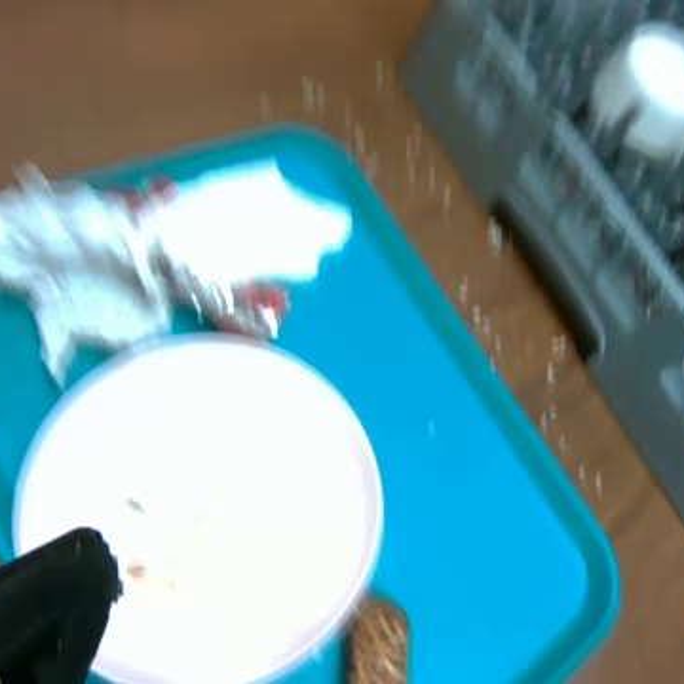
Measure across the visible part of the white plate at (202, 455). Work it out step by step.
Actual span ≈ 18.5 cm
Edge pixels: (16, 508), (380, 508)
Span in the image = 380 - 16 = 364 px
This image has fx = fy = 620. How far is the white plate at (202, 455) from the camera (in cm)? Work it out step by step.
Distance from the camera = focal length · actual span / span in the image = 620 · 18.5 / 364 = 31.5 cm
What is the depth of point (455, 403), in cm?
43.2
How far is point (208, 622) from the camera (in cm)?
31.5
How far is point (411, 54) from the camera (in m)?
0.53
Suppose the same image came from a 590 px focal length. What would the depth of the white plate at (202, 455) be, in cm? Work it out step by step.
Distance from the camera = focal length · actual span / span in the image = 590 · 18.5 / 364 = 30.0 cm
